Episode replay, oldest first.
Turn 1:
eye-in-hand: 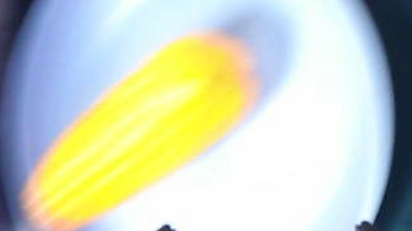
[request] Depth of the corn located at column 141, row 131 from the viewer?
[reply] 24.2 cm
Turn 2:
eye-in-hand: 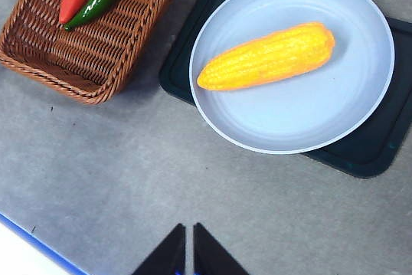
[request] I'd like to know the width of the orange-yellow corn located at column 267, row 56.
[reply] 4.4 cm
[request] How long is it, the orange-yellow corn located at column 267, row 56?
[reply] 13.7 cm
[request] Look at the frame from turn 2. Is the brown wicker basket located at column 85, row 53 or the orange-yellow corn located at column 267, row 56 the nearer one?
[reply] the orange-yellow corn
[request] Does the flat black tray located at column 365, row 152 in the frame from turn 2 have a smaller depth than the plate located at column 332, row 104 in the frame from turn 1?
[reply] no
